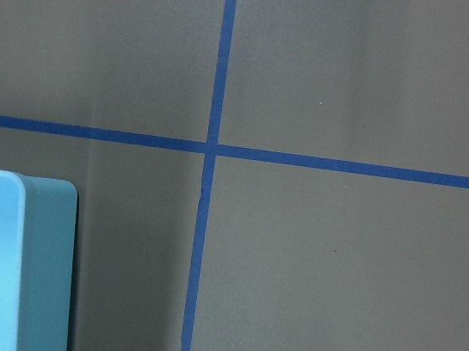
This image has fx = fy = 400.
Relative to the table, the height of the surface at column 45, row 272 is 68 mm.
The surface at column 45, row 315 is 62 mm above the table.
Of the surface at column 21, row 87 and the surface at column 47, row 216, the surface at column 47, row 216 is higher.
